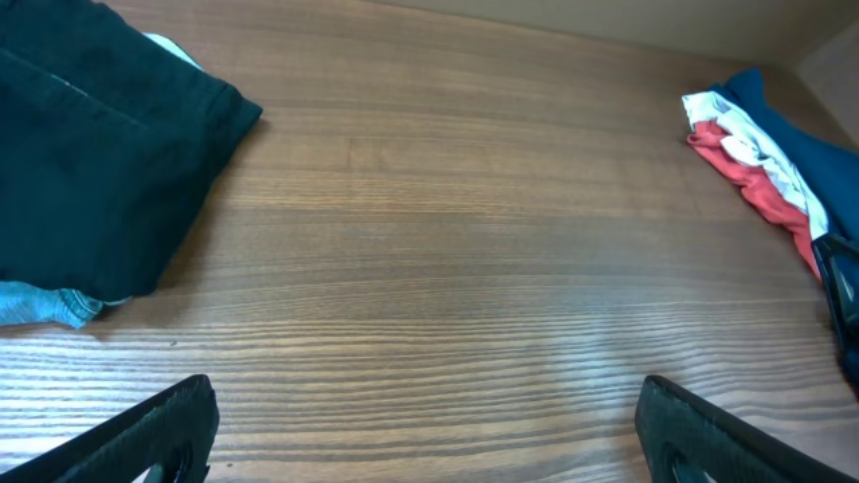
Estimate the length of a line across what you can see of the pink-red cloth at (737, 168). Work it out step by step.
Real size ≈ 23.0 cm
Endpoints: (696, 125), (810, 244)
Size in the image = √((810 − 696)² + (244 − 125)²) = 165 px
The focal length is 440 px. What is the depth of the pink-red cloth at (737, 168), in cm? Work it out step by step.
Distance = focal length × real size / size in the image = 440 × 23.0 / 165 = 61.3 cm
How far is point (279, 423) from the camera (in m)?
0.334
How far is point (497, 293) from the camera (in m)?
0.443
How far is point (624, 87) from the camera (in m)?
0.703
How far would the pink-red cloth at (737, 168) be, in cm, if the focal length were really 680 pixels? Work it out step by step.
Distance = focal length × real size / size in the image = 680 × 23.0 / 165 = 94.8 cm
